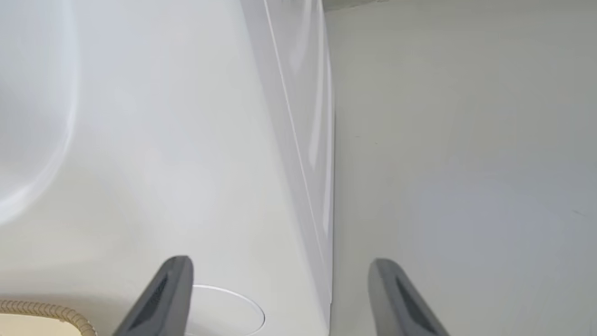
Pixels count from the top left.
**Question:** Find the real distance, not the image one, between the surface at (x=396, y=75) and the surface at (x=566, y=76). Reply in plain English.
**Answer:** Measured in 3D, the distance from the surface at (x=396, y=75) to the surface at (x=566, y=76) is 238 mm.

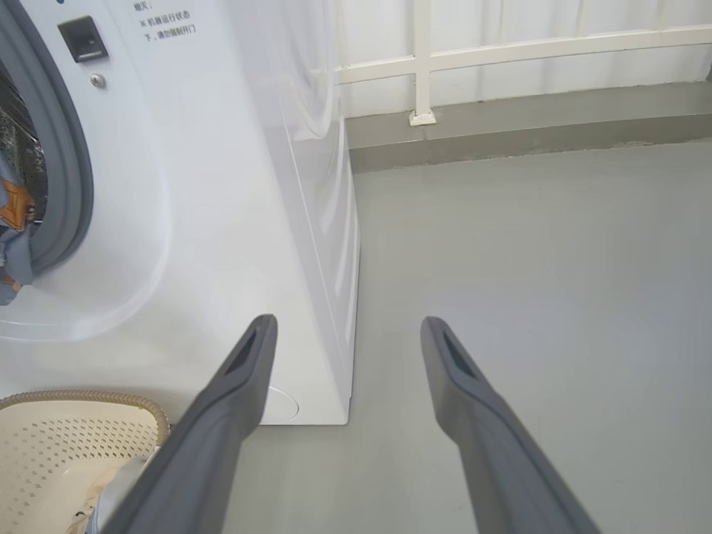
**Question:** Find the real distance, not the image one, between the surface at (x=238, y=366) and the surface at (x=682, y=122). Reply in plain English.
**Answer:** Measured in 3D, the distance from the surface at (x=238, y=366) to the surface at (x=682, y=122) is 1191 mm.

